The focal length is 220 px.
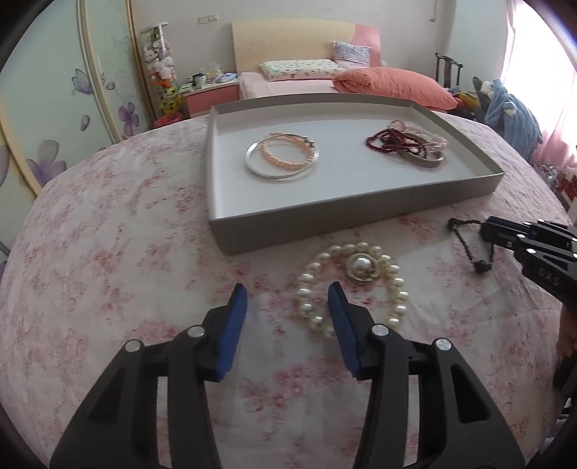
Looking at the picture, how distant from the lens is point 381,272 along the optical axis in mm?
134

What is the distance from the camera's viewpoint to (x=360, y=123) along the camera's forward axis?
267 millimetres

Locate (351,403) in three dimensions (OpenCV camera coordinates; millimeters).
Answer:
(33, 87, 87)

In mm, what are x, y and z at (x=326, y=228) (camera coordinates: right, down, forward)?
(26, -5, 147)

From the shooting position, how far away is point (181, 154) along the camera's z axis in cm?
23.0

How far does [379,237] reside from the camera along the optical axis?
152 millimetres

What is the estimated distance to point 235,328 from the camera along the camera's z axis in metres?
0.089

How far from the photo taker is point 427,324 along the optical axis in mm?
110

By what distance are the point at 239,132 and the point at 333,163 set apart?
5.00 inches

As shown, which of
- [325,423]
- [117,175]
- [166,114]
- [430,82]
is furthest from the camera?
[166,114]

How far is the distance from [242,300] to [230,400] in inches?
2.21

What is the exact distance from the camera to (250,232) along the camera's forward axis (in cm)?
13.0

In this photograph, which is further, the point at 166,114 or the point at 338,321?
the point at 166,114

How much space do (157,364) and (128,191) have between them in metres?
0.210

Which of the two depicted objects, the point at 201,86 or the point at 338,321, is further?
the point at 201,86

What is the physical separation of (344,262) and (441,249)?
0.277 ft

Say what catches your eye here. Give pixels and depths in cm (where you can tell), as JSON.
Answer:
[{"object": "floral tablecloth", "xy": [108, 253], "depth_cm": 14.5}, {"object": "black bead bracelet", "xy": [469, 245]}, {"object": "white pearl bracelet", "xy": [353, 285]}, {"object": "grey tray", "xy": [281, 224], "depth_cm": 13.1}, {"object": "dark red bead string", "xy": [397, 143]}, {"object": "peach pearl bracelet", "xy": [281, 155]}]

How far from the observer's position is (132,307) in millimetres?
118
